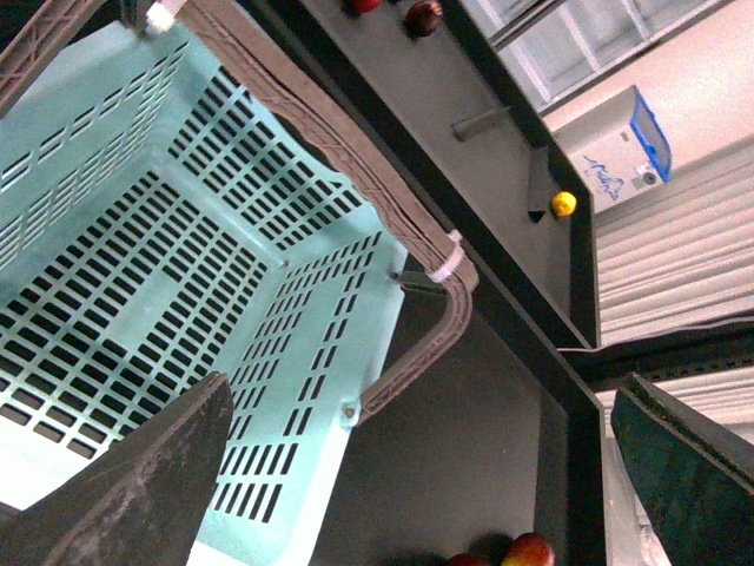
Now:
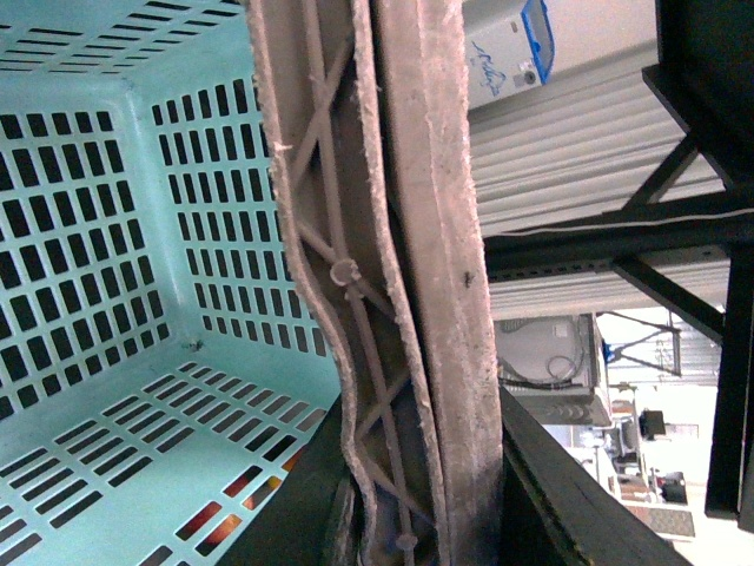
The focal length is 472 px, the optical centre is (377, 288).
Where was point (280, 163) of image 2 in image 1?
moved
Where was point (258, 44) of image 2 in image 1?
moved
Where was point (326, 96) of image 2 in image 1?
moved
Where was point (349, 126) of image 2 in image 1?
moved
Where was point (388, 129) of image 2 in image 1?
moved
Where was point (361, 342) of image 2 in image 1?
moved
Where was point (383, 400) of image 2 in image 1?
moved
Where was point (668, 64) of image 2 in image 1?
out of view
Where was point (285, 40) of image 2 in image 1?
moved
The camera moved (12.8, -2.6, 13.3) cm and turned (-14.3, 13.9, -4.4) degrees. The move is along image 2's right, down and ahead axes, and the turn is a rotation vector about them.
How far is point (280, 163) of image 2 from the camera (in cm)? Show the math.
Same point in image 1: it moved, so can't triangulate
Depth by eye ≈ 7.3 cm
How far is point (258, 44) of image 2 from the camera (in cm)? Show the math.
Same point in image 1: it moved, so can't triangulate
Depth by eye ≈ 6.9 cm
